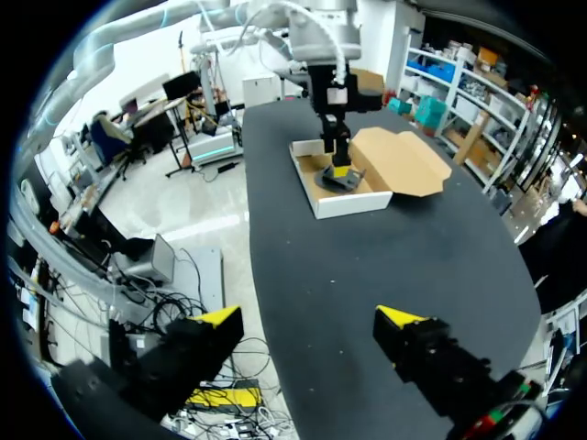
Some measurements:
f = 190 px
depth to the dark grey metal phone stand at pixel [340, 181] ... 13.8 inches
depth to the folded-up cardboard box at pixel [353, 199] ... 12.0 inches
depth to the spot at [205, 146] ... 56.7 inches
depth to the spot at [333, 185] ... 14.2 inches
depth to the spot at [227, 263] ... 42.5 inches
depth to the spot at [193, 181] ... 60.6 inches
